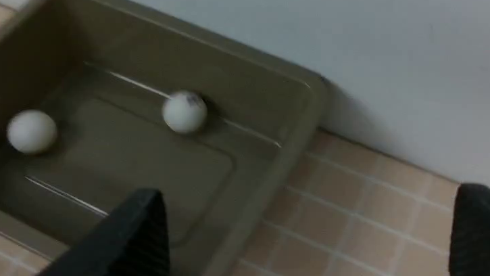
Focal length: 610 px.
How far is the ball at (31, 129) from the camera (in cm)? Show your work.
Actual size ≈ 3.9 cm
Edges: (31, 110), (31, 153)
Size in pixels = 153 − 110 = 43 px
Depth = focal length × actual size ÷ size in pixels = 610 × 3.9 ÷ 43 = 55.3 cm
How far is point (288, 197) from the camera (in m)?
0.553
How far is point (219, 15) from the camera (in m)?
0.532
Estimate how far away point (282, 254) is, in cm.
52.2
